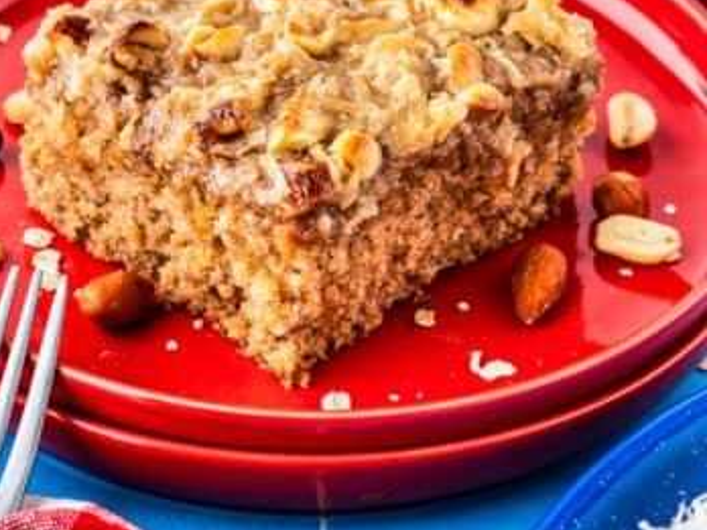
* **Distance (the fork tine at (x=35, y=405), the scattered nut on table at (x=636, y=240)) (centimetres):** 13
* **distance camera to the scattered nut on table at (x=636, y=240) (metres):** 0.50
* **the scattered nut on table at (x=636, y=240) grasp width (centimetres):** 1
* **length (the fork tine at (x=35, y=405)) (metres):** 0.04
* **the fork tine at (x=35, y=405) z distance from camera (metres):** 0.45
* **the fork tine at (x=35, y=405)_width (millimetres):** 4
